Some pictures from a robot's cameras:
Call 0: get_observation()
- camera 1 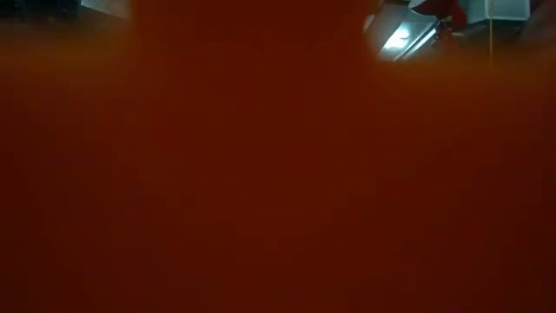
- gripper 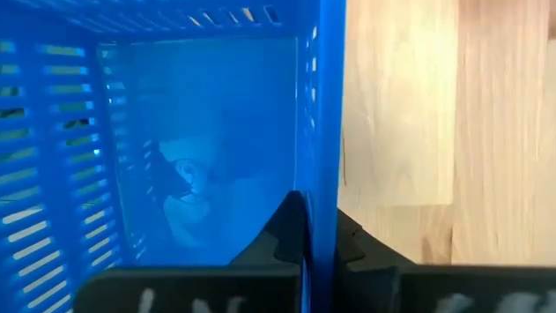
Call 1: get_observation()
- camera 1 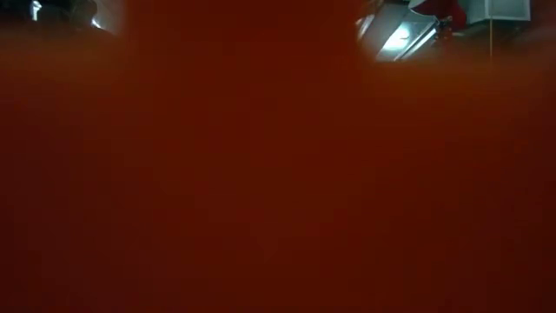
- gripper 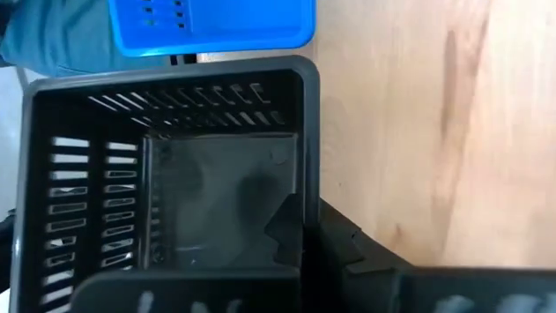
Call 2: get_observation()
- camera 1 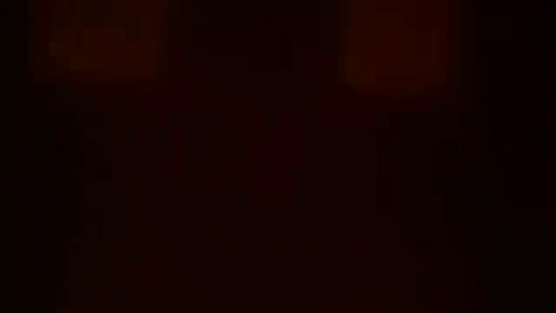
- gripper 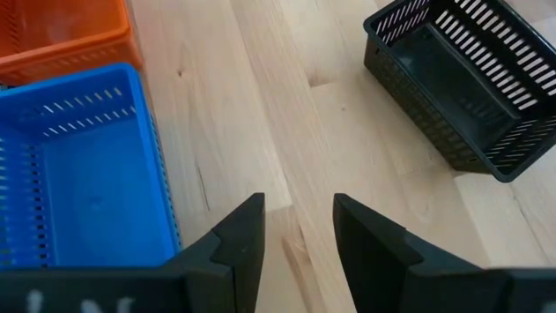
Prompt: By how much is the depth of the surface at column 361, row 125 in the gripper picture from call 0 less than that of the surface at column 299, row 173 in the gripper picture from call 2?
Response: 6.2 centimetres.

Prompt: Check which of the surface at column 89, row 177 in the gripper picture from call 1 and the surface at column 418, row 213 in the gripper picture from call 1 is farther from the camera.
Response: The surface at column 418, row 213 in the gripper picture from call 1.

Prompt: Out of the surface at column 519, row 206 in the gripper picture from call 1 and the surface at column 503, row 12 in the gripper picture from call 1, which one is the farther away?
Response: The surface at column 519, row 206 in the gripper picture from call 1.

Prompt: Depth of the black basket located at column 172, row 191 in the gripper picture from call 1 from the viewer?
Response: 17.3 centimetres.

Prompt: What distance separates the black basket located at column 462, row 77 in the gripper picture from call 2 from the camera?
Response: 27.4 centimetres.

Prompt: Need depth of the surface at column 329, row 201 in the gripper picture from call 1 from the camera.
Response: 21.8 centimetres.

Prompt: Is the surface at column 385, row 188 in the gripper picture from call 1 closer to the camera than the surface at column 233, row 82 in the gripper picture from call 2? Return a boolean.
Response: True

